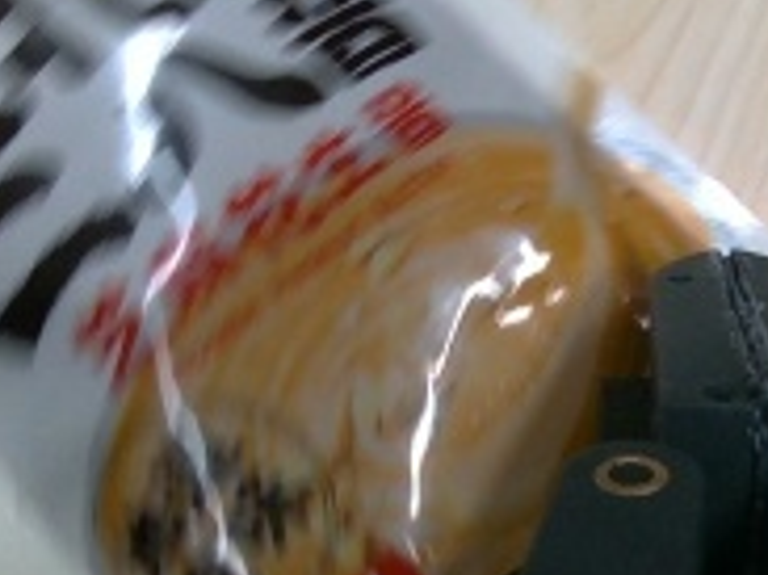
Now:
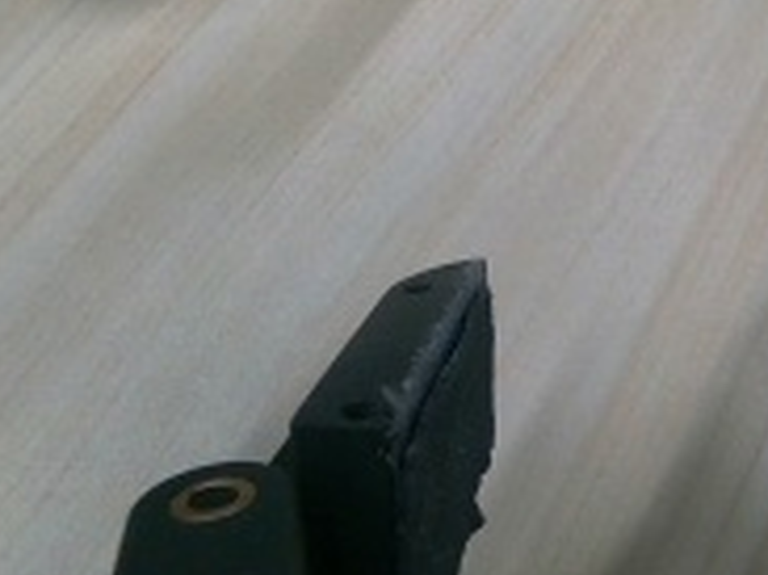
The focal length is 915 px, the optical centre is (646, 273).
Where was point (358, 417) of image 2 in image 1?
on the gripper
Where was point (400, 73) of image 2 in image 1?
out of view
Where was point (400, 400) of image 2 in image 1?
on the gripper
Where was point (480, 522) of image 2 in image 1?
out of view
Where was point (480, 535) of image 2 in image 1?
out of view
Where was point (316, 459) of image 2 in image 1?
on the gripper
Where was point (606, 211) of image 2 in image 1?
out of view
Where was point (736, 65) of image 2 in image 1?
hidden
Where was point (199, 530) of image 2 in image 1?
on the gripper
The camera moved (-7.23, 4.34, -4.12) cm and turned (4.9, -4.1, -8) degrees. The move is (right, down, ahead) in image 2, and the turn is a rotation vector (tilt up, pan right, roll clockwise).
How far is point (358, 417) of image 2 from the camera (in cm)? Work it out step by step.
In image 1: it moves with the camera, so can't triangulate
Depth by eye ≈ 6.9 cm
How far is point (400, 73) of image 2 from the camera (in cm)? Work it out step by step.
In image 1: out of view, so can't triangulate
Depth by eye ≈ 14.4 cm
